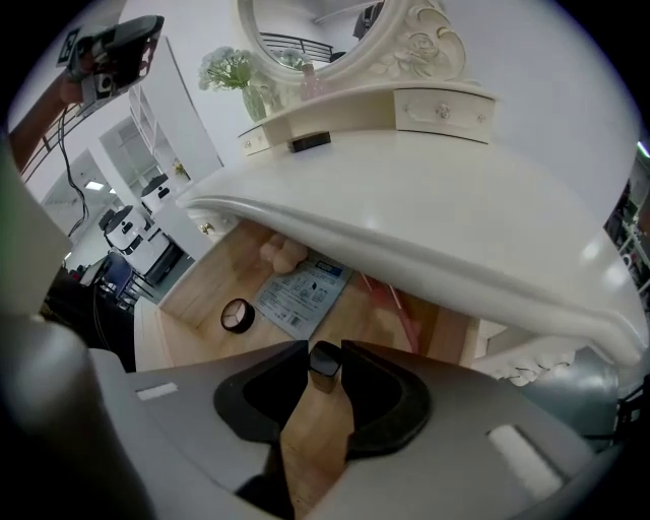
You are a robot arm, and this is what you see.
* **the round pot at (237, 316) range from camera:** 18.9 centimetres
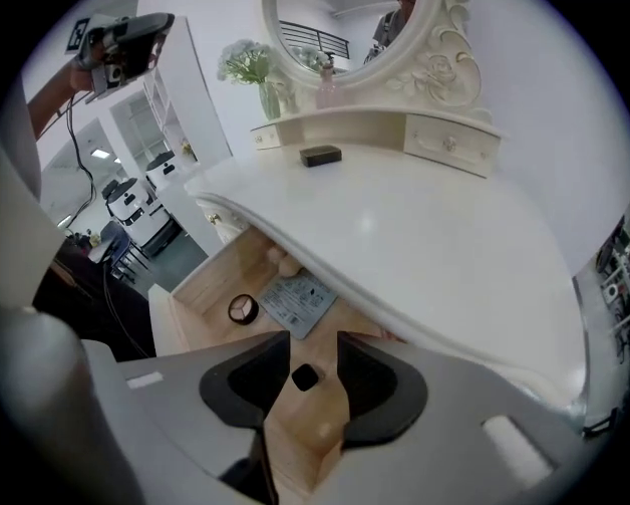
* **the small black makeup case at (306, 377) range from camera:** 15.6 centimetres
